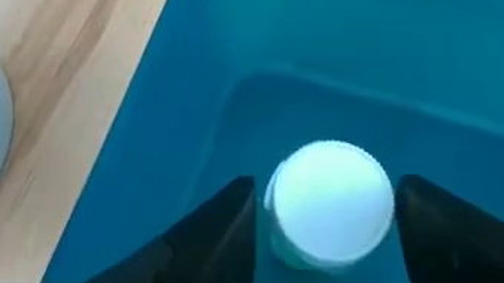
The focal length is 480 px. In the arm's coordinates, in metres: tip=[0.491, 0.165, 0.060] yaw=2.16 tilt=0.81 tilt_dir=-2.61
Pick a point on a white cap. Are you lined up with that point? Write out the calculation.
White cap: pixel (327, 203)
Going straight down, the gripper lands at: (333, 197)
Gap right in the image ≈ -0.002 m
Gap up in the image ≈ -0.003 m
Image right, in the arm's axes = (cos(yaw), sin(yaw)) = (cos(2.16), sin(2.16)) = (-0.556, 0.831)
Image up, in the arm's axes = (-sin(yaw), cos(yaw)) = (-0.831, -0.556)
Move = gap right * image right + gap up * image up = -0.002 * (-0.556, 0.831) + (-0.003) * (-0.831, -0.556) = (0.004, 0.000) m
Target = tip + move = (0.491, 0.165) + (0.004, 0.000) = (0.495, 0.165) m
Distance to move = sqrt(0.004^2 + 0.000^2) = 0.004 m
Lined up (within 0.02 m)? 0.004 < 0.02, so yes
